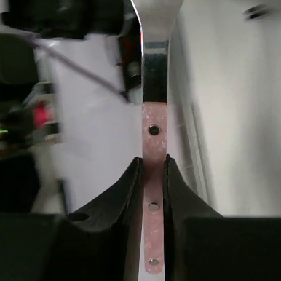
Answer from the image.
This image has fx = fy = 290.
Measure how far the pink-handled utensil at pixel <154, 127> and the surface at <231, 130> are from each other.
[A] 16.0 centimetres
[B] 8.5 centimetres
A
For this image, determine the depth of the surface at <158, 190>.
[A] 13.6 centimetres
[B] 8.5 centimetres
A
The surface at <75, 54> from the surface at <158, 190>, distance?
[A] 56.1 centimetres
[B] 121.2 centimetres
A
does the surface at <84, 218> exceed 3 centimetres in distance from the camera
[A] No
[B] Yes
B
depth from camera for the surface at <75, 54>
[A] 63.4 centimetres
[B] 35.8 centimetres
A
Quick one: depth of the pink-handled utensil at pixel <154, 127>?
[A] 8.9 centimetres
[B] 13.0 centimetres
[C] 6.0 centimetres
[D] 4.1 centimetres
B
